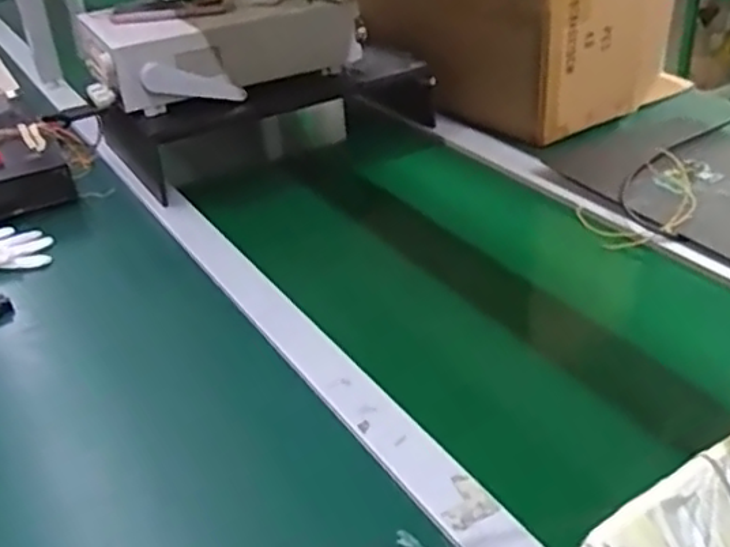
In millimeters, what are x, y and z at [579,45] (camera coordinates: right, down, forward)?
(301, -320, 1125)

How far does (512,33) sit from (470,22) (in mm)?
74

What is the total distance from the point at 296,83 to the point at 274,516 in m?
0.618

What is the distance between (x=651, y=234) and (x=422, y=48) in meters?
0.501

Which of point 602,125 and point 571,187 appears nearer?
point 571,187

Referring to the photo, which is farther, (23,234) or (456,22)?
(456,22)

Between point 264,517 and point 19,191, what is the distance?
0.574 metres

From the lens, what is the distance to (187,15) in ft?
3.661

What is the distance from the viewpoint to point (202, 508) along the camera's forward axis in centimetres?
82.9

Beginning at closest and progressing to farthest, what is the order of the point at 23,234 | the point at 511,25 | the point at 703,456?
the point at 703,456
the point at 23,234
the point at 511,25

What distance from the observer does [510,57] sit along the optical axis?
3.769ft

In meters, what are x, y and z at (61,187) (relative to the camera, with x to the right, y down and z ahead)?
(-0.413, -0.118, 1.102)

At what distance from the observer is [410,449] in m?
0.672

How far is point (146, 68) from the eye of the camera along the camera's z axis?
3.400ft

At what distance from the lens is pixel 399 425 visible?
69.5 cm

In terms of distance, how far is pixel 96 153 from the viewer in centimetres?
120.6

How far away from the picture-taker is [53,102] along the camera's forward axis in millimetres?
1438

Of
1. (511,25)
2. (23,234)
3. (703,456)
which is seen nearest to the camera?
(703,456)

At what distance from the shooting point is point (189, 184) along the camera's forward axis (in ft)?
4.492

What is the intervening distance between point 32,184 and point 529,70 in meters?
0.700

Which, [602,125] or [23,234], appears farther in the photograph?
[602,125]

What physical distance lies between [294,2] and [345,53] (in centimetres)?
10.0

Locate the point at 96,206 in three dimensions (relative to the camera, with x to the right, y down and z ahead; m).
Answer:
(-0.371, -0.093, 1.114)
